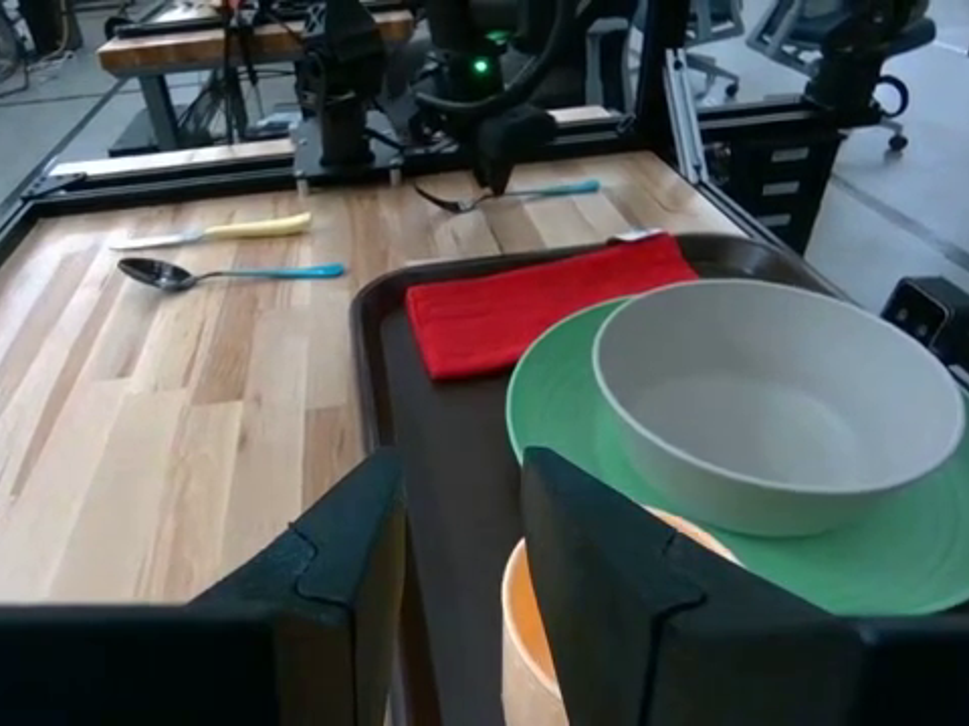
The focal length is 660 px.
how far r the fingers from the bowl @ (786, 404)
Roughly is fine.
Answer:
~36 centimetres.
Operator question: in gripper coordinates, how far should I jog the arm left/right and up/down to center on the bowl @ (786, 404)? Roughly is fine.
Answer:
Right: 22 centimetres, down: 10 centimetres.
